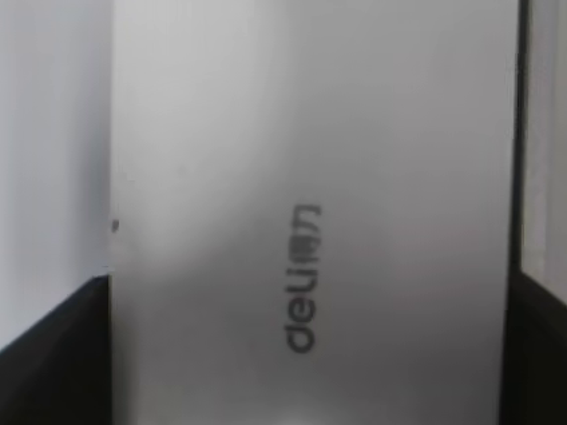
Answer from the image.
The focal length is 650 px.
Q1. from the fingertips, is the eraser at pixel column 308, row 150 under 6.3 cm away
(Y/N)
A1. Y

